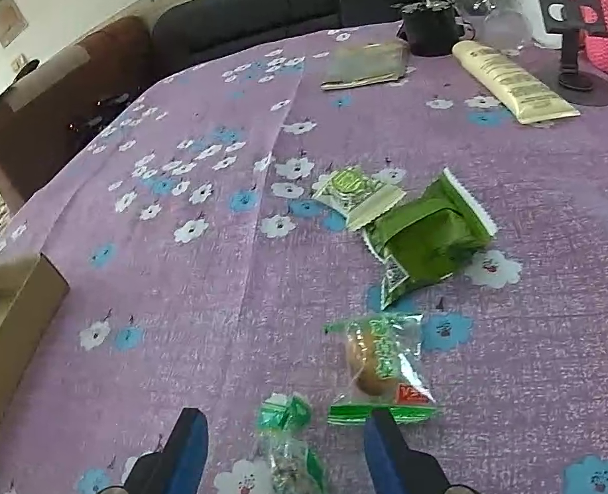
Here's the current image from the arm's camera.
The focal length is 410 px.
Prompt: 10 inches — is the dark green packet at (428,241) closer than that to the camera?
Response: yes

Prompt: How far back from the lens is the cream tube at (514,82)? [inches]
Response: About 10.5 inches.

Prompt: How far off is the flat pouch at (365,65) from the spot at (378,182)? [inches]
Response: Somewhere around 9.4 inches.

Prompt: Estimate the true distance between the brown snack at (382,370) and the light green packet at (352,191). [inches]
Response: About 4.2 inches apart.

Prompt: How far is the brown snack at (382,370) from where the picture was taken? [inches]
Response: It's 5.5 inches away.

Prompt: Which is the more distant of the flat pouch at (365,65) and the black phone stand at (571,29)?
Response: The flat pouch is further away.

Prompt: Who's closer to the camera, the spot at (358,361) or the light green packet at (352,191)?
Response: I'd say the spot at (358,361).

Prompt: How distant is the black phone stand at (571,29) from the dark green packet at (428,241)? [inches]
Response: It's about 9.9 inches.

